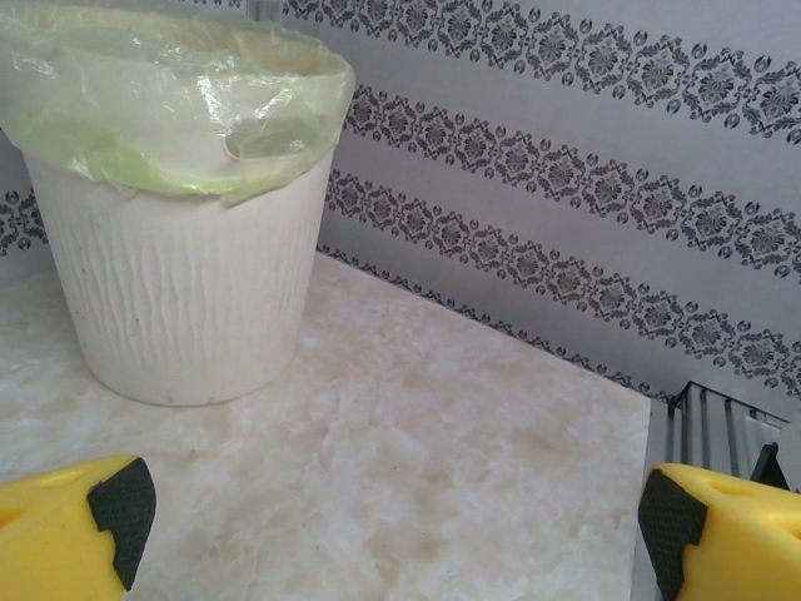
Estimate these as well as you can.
- the bin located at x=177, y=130 forward separation from the fingertips along the approach axis: 24 cm
- finger alignment to the bin: 13 cm left, 4 cm up
